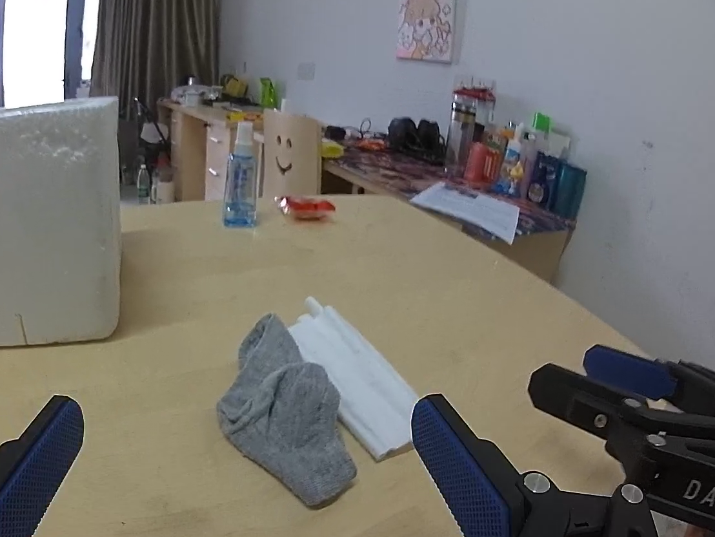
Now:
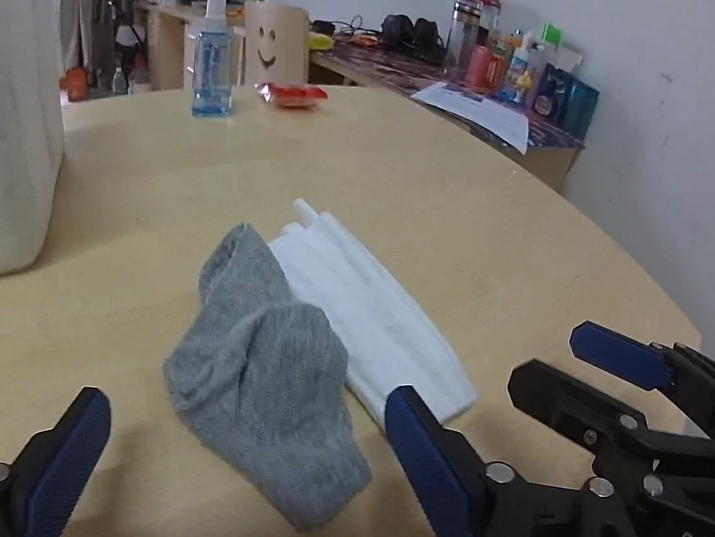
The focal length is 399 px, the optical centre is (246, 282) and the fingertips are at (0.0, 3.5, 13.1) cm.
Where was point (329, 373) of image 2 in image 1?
[327, 405]
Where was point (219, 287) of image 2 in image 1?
[253, 357]
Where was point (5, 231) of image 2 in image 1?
[95, 310]
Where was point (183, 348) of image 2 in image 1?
[229, 396]
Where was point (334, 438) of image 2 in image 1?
[331, 446]
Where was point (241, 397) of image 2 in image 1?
[270, 423]
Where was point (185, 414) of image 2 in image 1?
[232, 434]
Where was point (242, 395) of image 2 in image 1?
[270, 422]
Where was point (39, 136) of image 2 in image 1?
[116, 241]
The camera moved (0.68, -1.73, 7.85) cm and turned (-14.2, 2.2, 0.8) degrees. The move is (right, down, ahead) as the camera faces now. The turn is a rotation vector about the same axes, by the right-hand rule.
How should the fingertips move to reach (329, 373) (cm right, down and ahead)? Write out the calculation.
Match in image 1: (327, 405)
Lens distortion: too large to triangulate
Estimated depth ≈ 13.0 cm
Right of the camera ≈ 2.8 cm
Down from the camera ≈ 3.1 cm
Offset = (right, down, depth) - fingertips = (2.8, 3.1, 13.0) - (0.0, 3.5, 13.1) = (2.8, -0.4, -0.1) cm
Is that point where the fingertips would close? maybe
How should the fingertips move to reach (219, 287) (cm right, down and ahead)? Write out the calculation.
Match in image 1: (253, 357)
Lens distortion: small
With the camera's turn undone = (253, 357) rotated by (14.2, -2.2, -0.8) degrees = (238, 257)
Disparity in y = 257 - 287 = -30 px
Pixels from centre = 257 - 282 = -25 px
Depth = (focal length · move down - pixels from centre · move ahead) / disparity = (399 · (-1.73) - (-25) · 7.85) / (-30) = (-690.27 - (-196.25)) / (-30) = -494.02 / (-30) = 16.5 cm
Right of the camera = (x - centre x) · depth / focal length = (219 - 246) · 16.5 / 399 = -1.1 cm
Down from the camera = (y - centre y) · depth / focal length = (287 - 282) · 16.5 / 399 = 0.2 cm
Offset = (right, down, depth) - fingertips = (-1.1, 0.2, 16.5) - (0.0, 3.5, 13.1) = (-1.1, -3.3, 3.4) cm
Is that point where the fingertips would close? no
